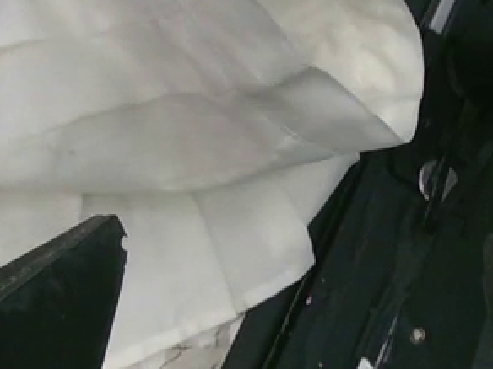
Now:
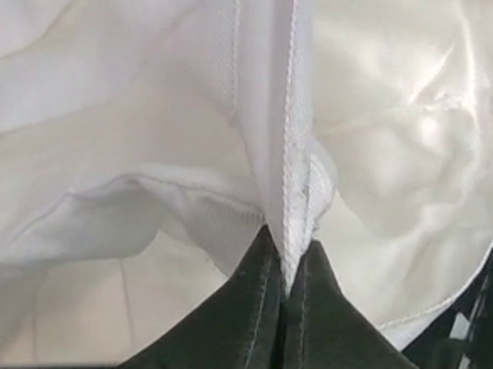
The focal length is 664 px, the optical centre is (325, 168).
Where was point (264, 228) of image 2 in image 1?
moved
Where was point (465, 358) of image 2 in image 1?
out of view
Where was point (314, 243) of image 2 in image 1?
moved
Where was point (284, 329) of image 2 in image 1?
on the gripper
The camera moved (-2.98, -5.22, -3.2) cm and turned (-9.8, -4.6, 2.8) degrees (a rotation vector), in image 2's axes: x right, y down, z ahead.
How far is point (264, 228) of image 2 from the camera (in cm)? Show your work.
Match in image 1: it moved, so can't triangulate
Depth by eye ≈ 14.2 cm
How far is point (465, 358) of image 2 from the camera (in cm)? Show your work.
Match in image 1: out of view, so can't triangulate
Depth by eye ≈ 43.0 cm
